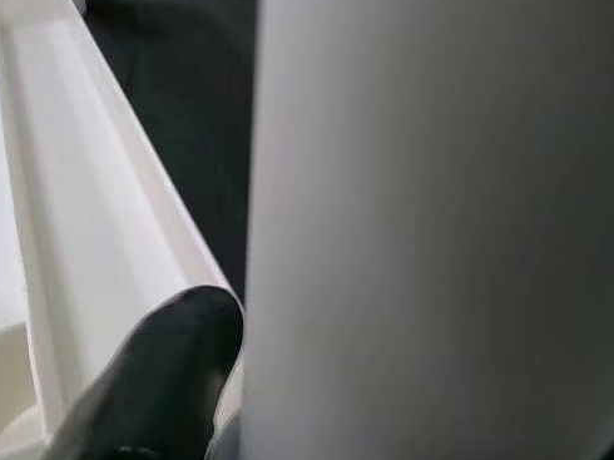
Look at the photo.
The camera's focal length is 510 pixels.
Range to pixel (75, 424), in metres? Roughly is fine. 0.06 m
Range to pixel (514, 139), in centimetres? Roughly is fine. 5 cm
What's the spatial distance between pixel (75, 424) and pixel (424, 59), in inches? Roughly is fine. 2 in
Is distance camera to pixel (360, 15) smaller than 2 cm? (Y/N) N
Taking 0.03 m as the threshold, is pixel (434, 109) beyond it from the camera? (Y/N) Y
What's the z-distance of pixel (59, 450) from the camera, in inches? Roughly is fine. 2 in
